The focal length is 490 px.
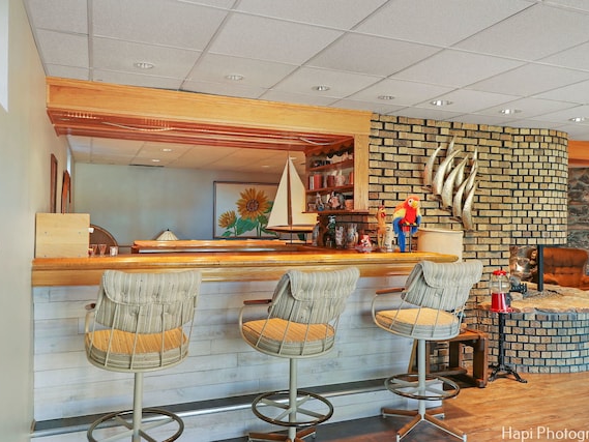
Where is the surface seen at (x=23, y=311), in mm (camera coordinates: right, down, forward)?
(-1375, 456, 2464)

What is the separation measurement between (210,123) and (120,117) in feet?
2.27

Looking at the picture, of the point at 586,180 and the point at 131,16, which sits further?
the point at 586,180

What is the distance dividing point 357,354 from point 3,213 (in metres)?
2.62

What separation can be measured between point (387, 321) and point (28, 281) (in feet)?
7.12

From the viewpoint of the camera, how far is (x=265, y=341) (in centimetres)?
273

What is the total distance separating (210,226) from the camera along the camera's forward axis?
954 cm

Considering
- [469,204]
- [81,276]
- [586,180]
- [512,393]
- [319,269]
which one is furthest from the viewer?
[586,180]

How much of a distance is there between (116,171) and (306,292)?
23.7 ft

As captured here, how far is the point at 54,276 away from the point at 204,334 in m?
0.99

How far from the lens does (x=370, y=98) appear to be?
4029mm

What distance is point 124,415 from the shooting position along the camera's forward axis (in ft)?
9.35

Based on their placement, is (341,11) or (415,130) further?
(415,130)

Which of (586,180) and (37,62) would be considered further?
(586,180)

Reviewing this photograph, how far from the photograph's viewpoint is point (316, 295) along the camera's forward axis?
103 inches

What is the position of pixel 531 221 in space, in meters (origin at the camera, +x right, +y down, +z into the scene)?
(2.55, 0.00, 5.24)

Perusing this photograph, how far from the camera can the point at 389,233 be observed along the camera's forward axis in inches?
167

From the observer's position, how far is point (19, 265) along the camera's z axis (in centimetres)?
233

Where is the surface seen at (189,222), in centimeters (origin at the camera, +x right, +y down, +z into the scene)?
(-202, 2, 939)

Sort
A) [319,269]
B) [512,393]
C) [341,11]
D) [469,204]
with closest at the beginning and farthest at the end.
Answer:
[341,11], [319,269], [512,393], [469,204]

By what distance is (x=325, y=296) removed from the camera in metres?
2.65

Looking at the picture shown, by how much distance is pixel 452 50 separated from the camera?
113 inches

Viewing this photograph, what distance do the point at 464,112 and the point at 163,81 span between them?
2.67 m
